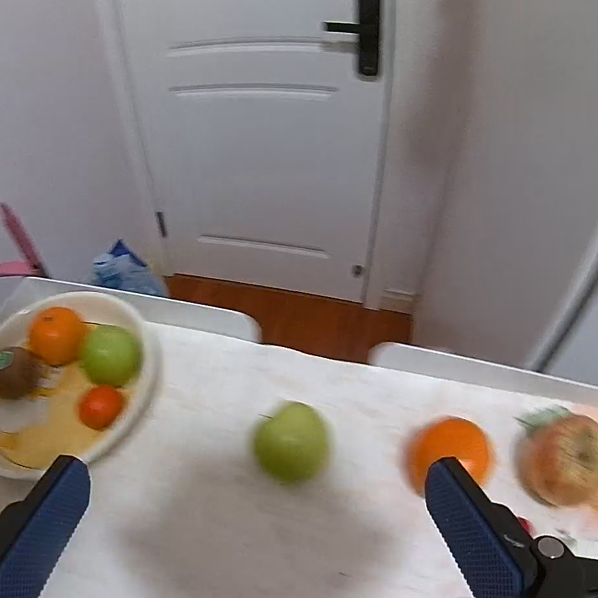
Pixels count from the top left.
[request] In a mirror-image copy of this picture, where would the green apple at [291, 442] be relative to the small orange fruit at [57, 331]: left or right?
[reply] left
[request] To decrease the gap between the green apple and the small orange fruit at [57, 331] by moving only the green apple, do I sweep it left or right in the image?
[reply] left
